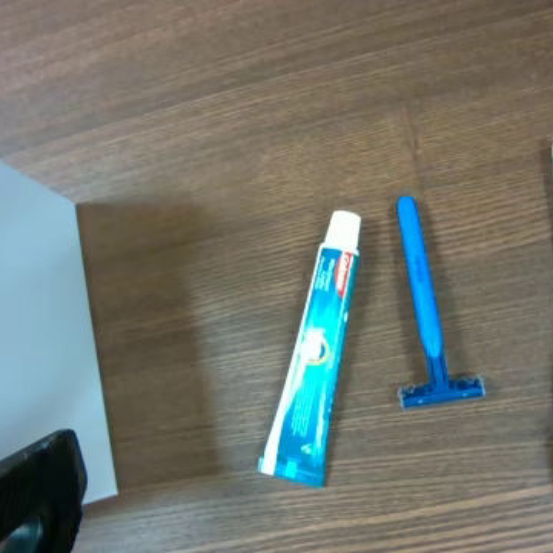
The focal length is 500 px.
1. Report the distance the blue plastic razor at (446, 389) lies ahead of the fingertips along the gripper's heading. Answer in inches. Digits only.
5.1
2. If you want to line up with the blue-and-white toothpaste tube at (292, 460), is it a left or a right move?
left
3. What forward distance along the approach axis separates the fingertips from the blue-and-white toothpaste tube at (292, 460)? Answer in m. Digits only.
0.122
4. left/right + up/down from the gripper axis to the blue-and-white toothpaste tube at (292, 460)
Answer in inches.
0.9 to the left / 4.8 down
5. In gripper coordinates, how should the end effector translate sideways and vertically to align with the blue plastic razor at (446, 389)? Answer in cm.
5.5 to the right / 8.3 down
